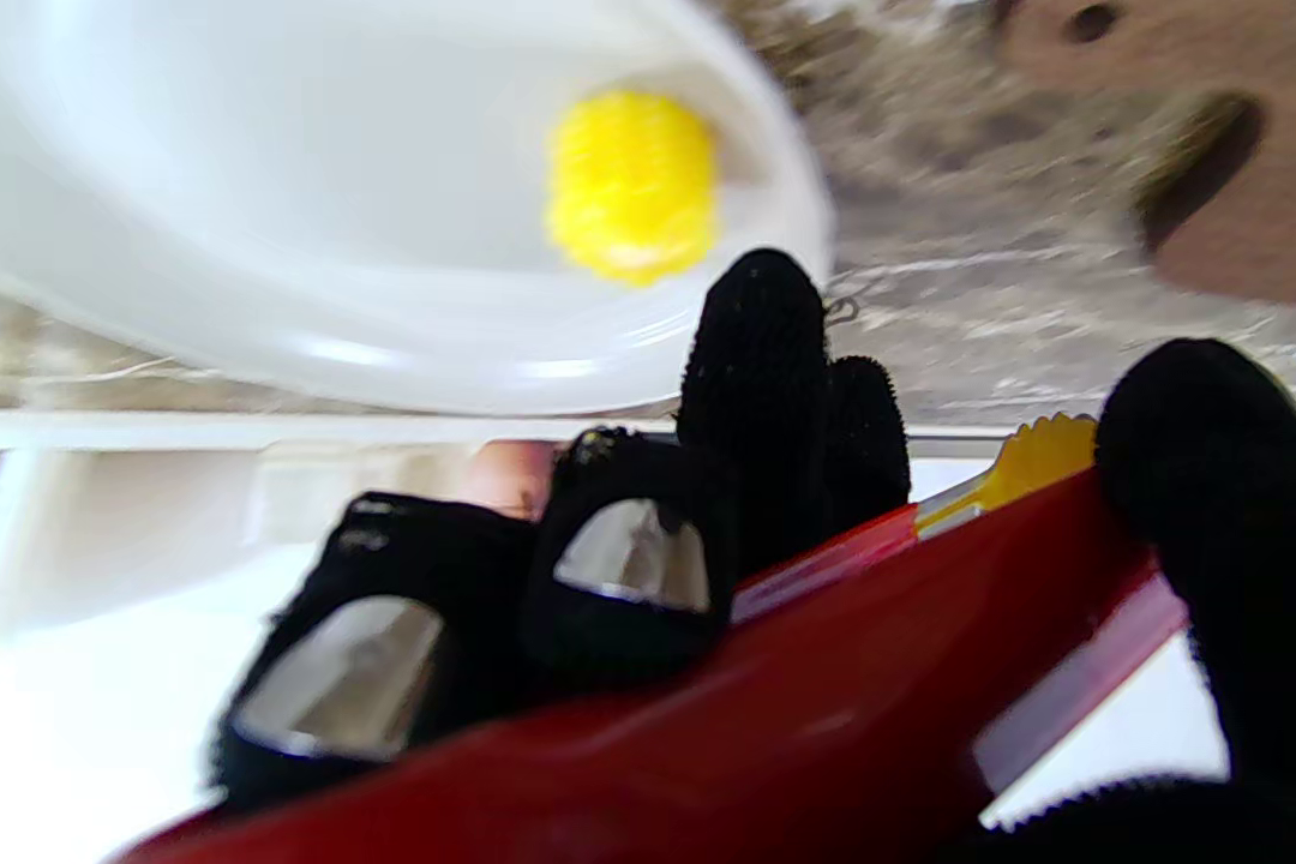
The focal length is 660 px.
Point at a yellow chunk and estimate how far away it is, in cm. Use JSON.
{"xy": [630, 208], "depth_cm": 15.8}
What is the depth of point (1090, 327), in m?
0.304
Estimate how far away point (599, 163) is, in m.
0.159
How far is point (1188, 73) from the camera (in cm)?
15.0
